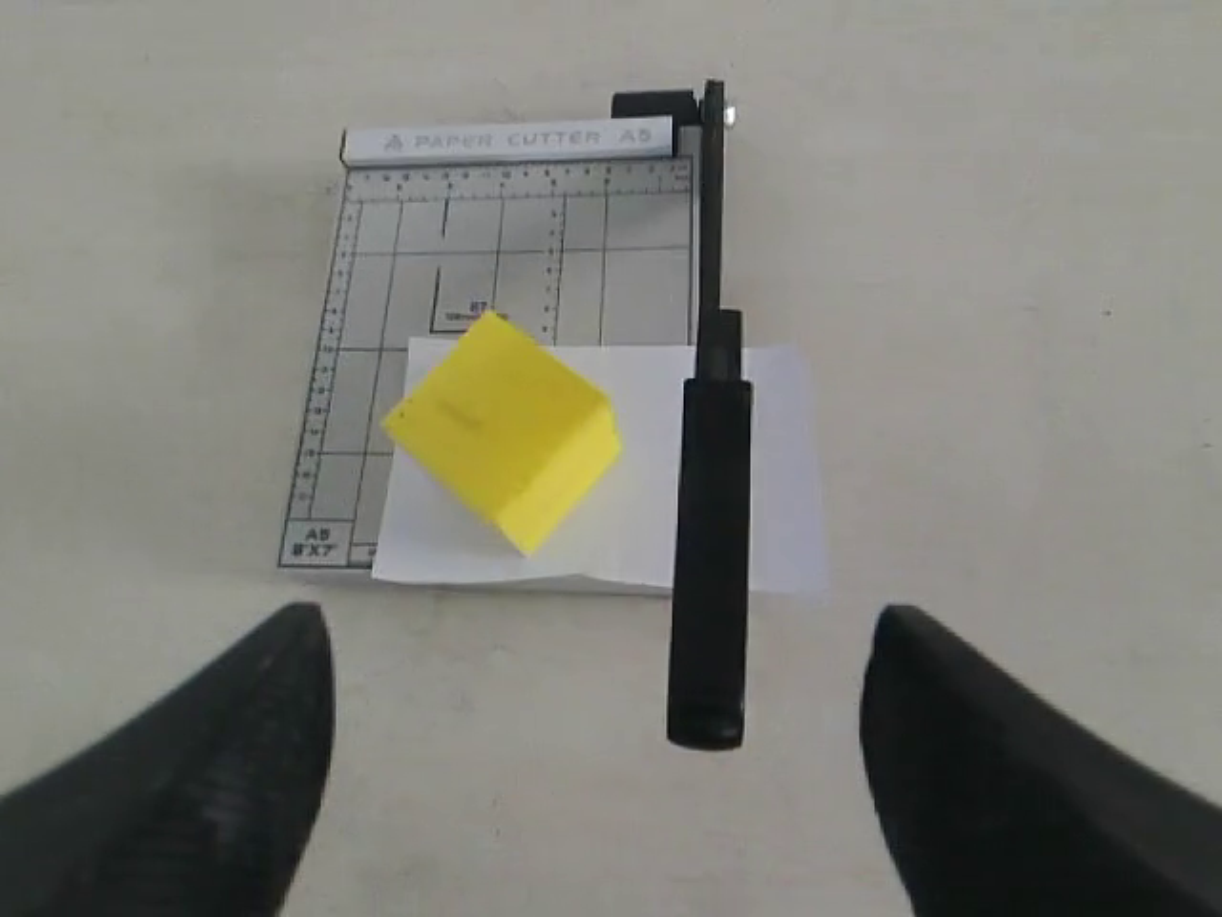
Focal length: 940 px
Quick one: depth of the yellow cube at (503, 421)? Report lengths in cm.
34.2 cm
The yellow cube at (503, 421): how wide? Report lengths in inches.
3.1 in
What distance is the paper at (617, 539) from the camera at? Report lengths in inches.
15.0 in
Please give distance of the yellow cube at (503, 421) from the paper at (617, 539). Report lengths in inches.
3.0 in
